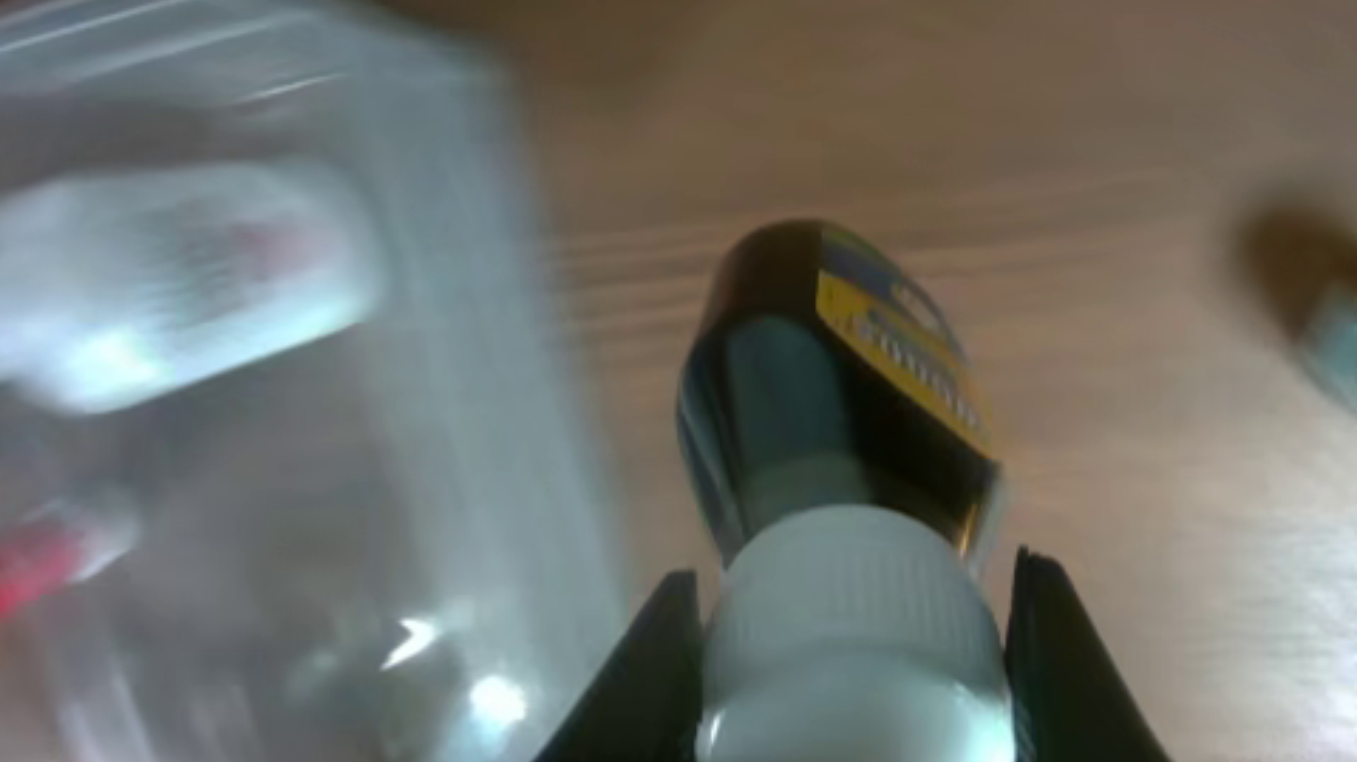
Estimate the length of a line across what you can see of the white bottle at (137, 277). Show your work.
Actual size: about 6.4 cm
Edges: (129, 171), (146, 397)
Size in pixels = sqrt((146 - 129)^2 + (397 - 171)^2) = 227 px
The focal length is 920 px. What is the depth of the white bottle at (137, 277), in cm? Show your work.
Distance = focal length * actual size / size in pixels = 920 * 6.4 / 227 = 25.9 cm
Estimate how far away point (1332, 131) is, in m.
0.27
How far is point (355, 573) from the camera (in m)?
0.36
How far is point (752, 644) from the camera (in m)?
0.07
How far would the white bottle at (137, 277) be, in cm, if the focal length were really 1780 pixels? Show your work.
Distance = focal length * actual size / size in pixels = 1780 * 6.4 / 227 = 50.2 cm
